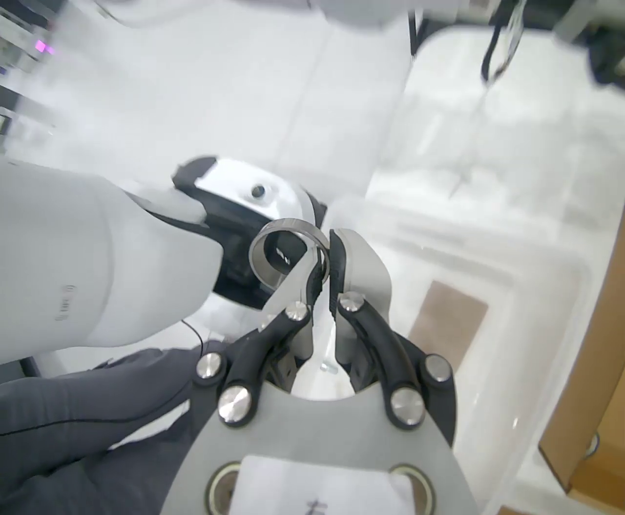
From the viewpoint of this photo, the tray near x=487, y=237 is 0.25 meters away.
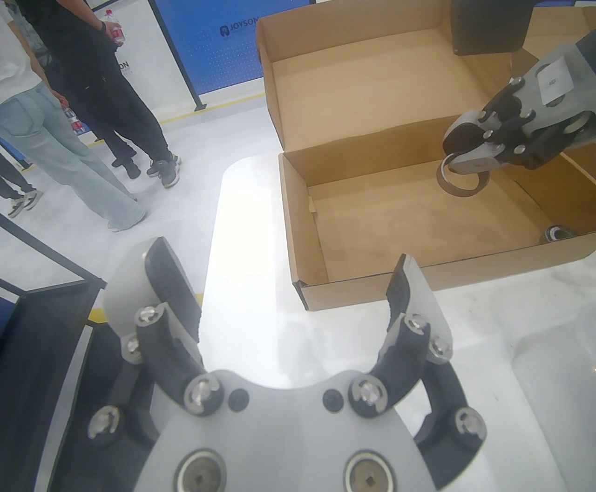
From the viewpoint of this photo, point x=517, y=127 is 0.15 meters away.
